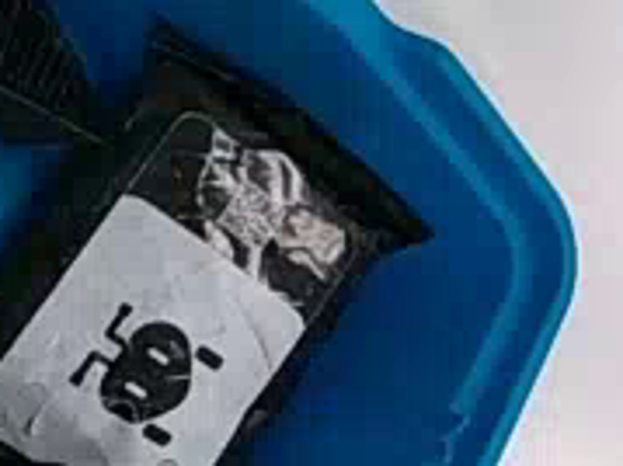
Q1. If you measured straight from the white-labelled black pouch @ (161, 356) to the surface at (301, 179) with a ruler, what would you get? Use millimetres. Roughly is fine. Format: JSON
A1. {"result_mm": 61}

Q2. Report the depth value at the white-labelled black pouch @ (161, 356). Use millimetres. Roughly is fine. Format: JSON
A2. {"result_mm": 183}

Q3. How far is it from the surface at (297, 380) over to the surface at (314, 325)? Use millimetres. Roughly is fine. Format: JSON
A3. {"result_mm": 18}

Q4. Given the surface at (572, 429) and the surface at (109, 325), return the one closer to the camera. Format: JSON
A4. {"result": "surface at (109, 325)"}

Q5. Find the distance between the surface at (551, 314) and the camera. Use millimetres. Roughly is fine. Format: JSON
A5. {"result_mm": 196}

